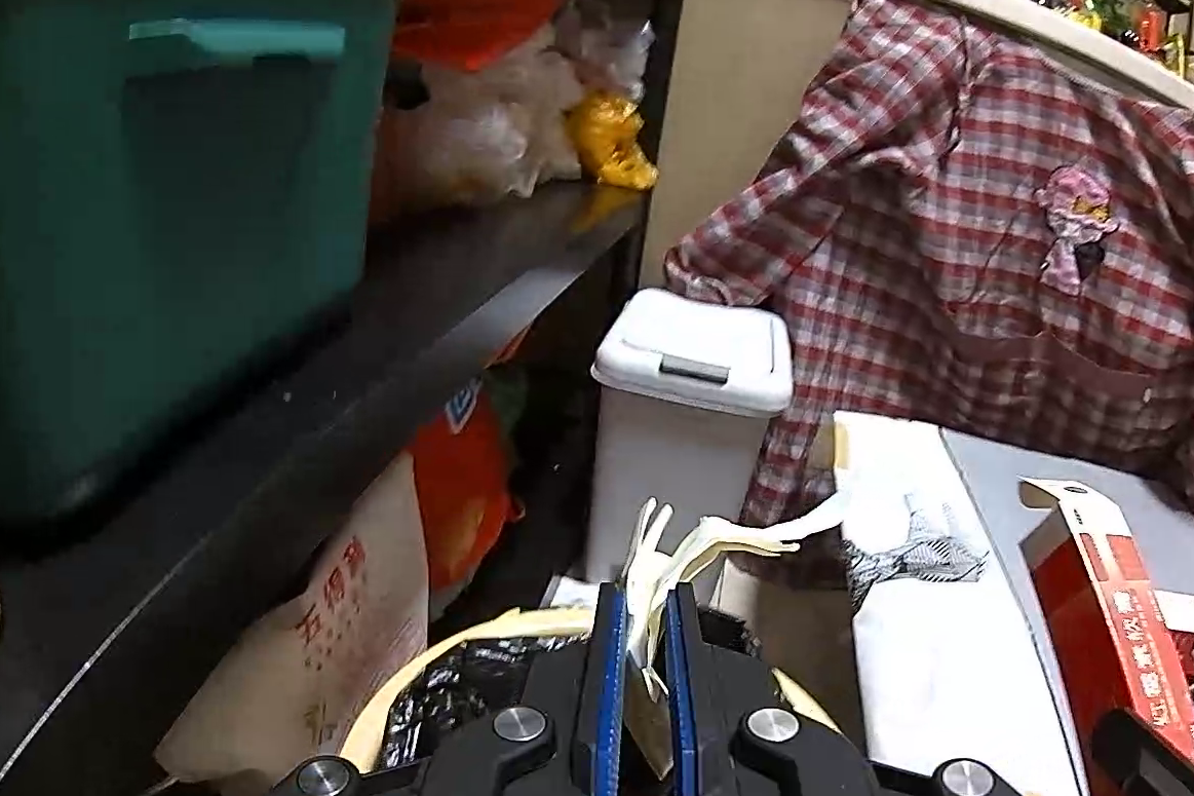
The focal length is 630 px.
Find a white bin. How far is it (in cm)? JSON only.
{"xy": [695, 379], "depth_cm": 57.7}
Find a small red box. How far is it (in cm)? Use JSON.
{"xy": [1117, 656], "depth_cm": 13.2}
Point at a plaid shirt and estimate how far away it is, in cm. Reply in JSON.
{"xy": [980, 239], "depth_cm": 67.2}
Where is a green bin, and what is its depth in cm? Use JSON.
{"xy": [147, 272], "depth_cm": 13.2}
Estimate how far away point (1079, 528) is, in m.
0.16
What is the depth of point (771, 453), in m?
0.80
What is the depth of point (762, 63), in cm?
64.4
